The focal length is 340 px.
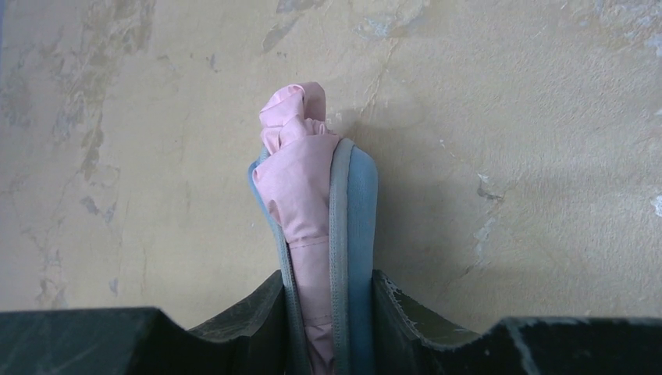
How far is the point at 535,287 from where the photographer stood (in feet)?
0.498

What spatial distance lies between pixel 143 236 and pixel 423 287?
10.04 inches

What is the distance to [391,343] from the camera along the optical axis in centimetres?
9.0

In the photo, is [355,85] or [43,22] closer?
[355,85]

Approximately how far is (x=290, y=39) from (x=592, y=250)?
0.688ft

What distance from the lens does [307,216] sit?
116 mm

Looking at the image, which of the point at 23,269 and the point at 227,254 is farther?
the point at 23,269

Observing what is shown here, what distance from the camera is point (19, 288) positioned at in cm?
43.7

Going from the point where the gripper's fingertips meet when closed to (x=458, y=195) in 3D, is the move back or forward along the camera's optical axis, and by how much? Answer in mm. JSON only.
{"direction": "forward", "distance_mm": 24}

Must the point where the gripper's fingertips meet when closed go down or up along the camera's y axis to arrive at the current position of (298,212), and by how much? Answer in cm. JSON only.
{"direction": "up", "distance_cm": 2.9}

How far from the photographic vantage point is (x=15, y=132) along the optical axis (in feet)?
1.537

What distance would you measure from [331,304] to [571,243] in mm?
111

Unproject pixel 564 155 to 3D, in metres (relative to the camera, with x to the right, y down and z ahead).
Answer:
(0.101, -0.016, 0.149)

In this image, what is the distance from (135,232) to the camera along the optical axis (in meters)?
0.311

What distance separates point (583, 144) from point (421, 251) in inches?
3.46

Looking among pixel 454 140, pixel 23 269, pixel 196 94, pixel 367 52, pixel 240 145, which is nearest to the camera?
pixel 454 140

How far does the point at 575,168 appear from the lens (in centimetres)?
14.7

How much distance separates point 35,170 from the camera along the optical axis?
0.430m

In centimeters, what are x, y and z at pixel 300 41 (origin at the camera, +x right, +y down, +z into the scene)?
(-2.5, -10.1, 22.6)

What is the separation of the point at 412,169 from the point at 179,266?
20.7 cm

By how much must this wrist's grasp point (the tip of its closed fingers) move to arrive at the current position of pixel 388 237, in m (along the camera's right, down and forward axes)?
(0.031, -0.011, 0.042)

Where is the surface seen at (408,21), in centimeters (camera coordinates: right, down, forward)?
(4.0, -9.5, 18.8)

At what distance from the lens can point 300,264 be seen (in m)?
0.115

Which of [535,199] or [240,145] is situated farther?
[240,145]

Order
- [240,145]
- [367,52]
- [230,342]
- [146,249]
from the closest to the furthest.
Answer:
[230,342] < [367,52] < [240,145] < [146,249]

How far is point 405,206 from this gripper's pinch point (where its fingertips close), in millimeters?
62

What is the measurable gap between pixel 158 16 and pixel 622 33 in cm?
34.6
